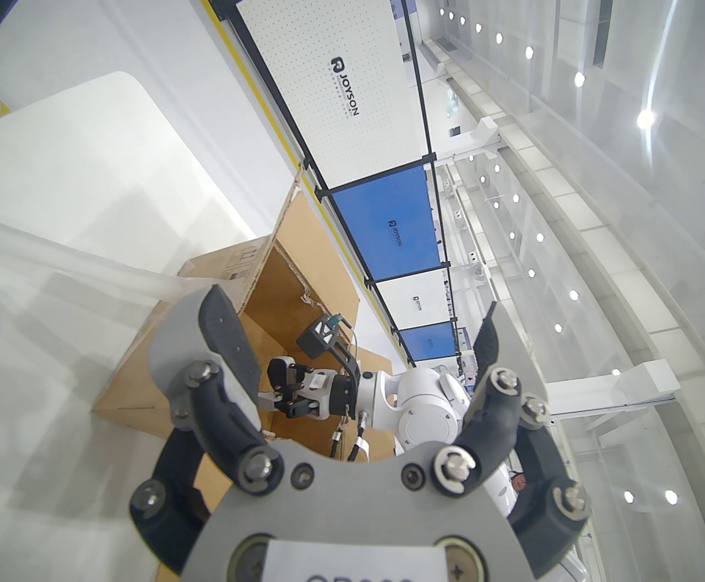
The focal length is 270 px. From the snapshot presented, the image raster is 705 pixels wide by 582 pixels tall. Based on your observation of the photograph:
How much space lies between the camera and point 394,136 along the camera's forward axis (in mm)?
2207

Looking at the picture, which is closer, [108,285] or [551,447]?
[551,447]

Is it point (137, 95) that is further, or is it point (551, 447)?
point (137, 95)

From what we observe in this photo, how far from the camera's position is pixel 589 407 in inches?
171.25

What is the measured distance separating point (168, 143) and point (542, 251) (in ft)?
22.85

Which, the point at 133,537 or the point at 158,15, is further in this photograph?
the point at 158,15

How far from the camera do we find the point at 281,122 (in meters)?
2.13

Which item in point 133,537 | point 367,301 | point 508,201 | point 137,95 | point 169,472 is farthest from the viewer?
point 508,201

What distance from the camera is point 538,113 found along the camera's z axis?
5383mm

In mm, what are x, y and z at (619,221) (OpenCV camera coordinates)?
(4478, -1206, 4235)

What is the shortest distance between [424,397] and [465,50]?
1025.3cm

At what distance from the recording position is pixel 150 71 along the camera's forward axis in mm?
1053

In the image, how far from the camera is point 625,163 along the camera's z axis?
380.2 centimetres

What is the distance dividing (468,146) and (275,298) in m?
7.27

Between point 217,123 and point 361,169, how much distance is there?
132.5 centimetres

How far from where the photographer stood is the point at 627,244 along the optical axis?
417.7 centimetres

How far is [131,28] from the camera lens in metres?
0.98

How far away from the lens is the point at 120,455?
27.5 centimetres

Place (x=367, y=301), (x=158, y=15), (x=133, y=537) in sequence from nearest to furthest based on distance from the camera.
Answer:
(x=133, y=537) → (x=158, y=15) → (x=367, y=301)

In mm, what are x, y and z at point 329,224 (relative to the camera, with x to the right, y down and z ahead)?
(-310, -707, 2777)

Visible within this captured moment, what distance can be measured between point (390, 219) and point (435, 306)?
1.83 metres

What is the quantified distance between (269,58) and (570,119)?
5658 mm

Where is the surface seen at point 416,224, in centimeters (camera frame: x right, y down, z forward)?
(64.2, -75.3, 293.7)
